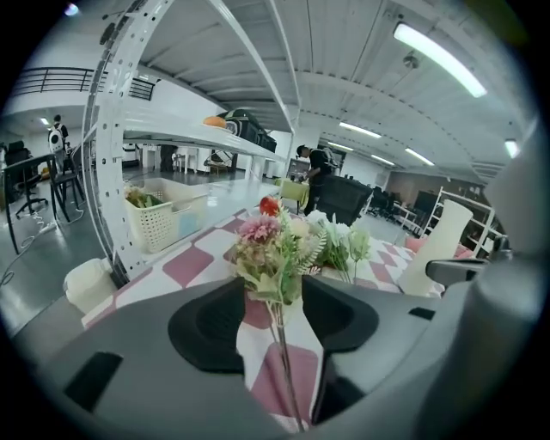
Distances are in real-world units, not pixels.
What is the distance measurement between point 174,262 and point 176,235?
0.653ft

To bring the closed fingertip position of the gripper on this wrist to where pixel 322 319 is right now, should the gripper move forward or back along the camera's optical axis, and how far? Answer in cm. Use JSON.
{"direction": "back", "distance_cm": 4.5}

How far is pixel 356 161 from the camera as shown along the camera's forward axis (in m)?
4.758

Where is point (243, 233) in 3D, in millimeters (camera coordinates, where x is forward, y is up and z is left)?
(189, -27, 43)

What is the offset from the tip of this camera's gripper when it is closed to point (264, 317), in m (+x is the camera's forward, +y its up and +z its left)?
(0.038, -0.085, 0.019)

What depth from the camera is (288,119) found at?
3.822 feet

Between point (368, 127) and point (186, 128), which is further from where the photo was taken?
point (368, 127)

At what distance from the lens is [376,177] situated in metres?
4.713

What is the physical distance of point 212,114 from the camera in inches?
115.94

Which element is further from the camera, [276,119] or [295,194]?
[295,194]

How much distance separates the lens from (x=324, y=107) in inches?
114.76

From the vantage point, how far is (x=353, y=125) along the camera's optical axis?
109.72 inches

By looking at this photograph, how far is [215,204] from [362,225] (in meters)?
3.635

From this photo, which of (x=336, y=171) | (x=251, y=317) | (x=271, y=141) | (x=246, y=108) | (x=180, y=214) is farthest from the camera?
(x=336, y=171)

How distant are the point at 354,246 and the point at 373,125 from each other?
474.9cm

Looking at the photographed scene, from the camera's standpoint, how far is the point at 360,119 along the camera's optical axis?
9.169ft

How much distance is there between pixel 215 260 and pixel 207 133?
365 mm

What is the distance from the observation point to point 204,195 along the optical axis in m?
0.408

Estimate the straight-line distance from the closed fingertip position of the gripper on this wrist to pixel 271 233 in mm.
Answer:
80

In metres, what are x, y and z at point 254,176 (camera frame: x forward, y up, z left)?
(2.094, 0.641, 0.299)

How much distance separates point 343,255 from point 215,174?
4.313m

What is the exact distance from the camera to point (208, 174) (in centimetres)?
353.1

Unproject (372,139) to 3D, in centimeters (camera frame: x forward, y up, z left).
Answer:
(379.3, 287.4, -379.2)

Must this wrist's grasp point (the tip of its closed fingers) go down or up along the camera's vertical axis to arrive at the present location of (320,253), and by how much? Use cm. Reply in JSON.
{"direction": "down", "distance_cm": 2.9}

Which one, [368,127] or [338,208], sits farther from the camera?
[368,127]

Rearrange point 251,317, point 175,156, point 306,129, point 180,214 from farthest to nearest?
point 306,129 > point 175,156 > point 180,214 > point 251,317

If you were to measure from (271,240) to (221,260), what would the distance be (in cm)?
12.2
